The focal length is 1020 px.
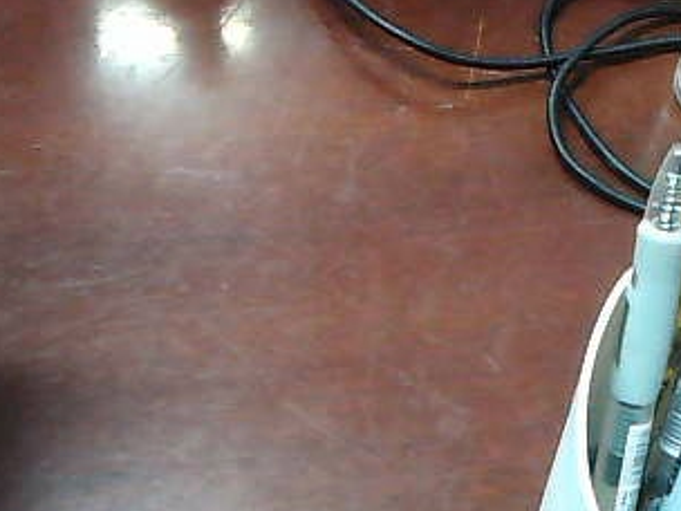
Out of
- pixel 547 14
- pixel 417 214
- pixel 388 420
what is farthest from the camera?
pixel 547 14

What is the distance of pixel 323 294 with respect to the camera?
33.2 cm

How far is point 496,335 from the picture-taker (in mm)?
322

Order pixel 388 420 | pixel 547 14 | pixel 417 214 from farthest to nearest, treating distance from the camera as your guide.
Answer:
1. pixel 547 14
2. pixel 417 214
3. pixel 388 420

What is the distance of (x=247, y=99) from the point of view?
38.2 centimetres

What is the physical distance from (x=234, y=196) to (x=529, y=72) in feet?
0.403

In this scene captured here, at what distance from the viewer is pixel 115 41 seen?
0.400m

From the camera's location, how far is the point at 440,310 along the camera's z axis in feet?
1.075

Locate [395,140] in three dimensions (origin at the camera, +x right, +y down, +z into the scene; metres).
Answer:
(0.020, -0.042, 0.368)

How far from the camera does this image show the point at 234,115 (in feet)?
1.238

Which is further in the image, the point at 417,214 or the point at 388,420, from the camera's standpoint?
the point at 417,214

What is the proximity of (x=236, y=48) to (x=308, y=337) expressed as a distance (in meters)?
0.132

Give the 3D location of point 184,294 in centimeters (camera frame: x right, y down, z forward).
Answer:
(-5.0, 1.3, 33.4)

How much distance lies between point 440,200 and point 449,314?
0.152 ft

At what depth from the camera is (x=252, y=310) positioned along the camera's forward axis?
12.98 inches

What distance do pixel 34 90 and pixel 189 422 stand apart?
5.98 inches

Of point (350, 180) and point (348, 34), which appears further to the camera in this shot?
point (348, 34)

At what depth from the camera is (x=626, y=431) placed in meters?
0.231

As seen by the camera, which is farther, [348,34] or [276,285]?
[348,34]

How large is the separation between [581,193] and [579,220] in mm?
12

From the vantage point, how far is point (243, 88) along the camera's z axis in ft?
1.262

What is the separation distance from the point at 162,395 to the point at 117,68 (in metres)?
0.141

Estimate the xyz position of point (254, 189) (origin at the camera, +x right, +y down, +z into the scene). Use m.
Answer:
(-0.030, -0.023, 0.357)
